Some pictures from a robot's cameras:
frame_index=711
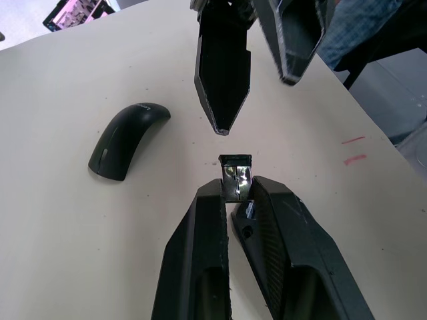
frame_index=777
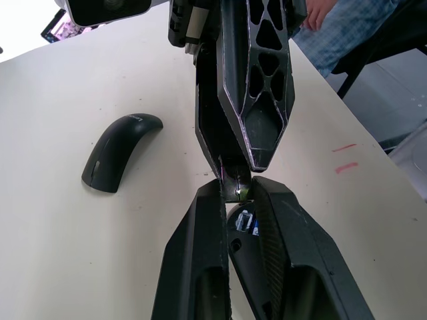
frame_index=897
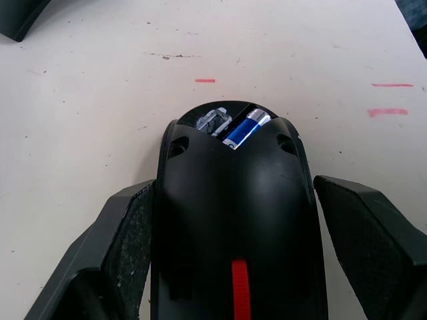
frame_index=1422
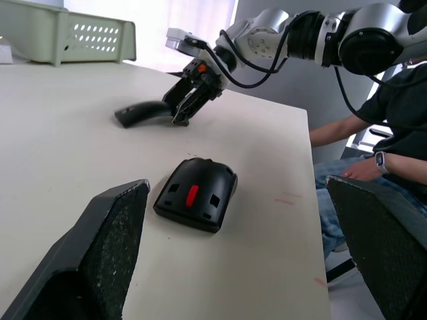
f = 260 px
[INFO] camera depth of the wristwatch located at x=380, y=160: 0.827 metres
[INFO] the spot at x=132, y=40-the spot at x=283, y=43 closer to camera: the spot at x=283, y=43
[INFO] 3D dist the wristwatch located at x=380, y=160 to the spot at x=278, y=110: 0.424 metres
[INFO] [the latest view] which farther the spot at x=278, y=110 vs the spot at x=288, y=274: the spot at x=278, y=110
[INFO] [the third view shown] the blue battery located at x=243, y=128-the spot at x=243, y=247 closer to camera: the spot at x=243, y=247
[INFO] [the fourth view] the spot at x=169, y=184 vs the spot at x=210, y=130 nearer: the spot at x=169, y=184
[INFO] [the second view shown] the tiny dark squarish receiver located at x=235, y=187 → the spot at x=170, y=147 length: 0.209 metres
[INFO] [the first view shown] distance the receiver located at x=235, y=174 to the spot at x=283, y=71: 0.049 metres
